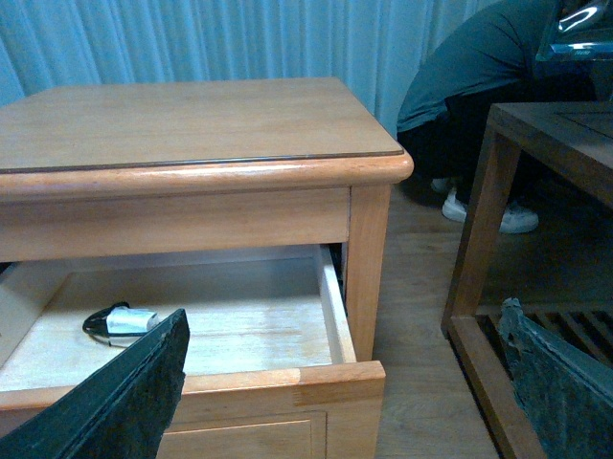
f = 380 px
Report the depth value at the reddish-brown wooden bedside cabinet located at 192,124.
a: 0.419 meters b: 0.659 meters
a: 0.419 meters
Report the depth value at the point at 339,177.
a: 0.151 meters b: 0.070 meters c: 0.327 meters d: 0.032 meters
c: 0.327 meters
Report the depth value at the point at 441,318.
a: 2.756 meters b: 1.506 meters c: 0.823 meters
c: 0.823 meters
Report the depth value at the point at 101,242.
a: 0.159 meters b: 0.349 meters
b: 0.349 meters
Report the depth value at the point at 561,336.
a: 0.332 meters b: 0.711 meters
b: 0.711 meters
